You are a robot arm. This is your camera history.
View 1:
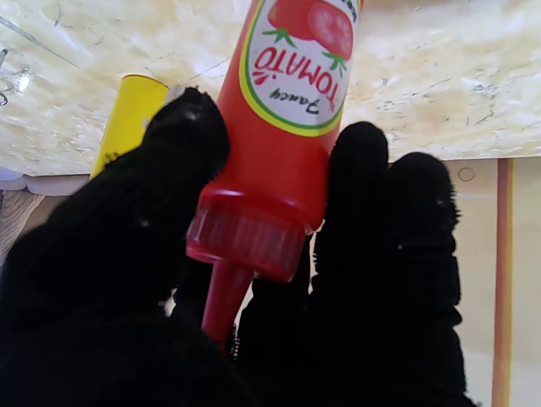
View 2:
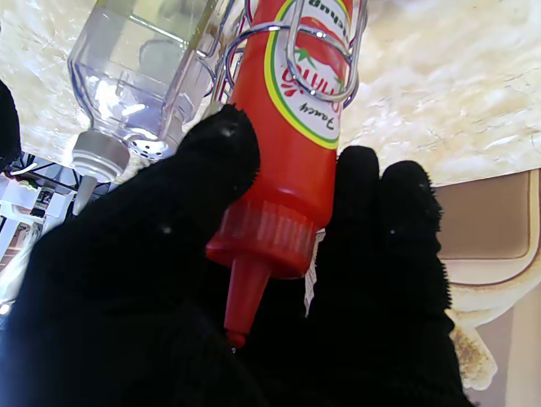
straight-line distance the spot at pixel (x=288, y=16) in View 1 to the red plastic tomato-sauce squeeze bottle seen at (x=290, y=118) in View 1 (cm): 3.7
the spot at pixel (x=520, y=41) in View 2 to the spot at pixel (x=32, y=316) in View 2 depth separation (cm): 12.5
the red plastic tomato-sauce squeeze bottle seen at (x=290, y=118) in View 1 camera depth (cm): 10.0
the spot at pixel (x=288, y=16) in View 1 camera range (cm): 10.7
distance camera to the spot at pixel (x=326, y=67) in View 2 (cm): 11.1
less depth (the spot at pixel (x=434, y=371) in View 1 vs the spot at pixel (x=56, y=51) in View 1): spot at pixel (x=434, y=371) in View 1
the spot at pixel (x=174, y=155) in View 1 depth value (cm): 7.0
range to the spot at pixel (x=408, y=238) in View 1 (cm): 8.6
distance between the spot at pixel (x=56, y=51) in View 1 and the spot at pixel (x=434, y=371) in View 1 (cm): 29.8
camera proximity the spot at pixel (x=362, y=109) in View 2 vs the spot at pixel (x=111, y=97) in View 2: spot at pixel (x=111, y=97) in View 2
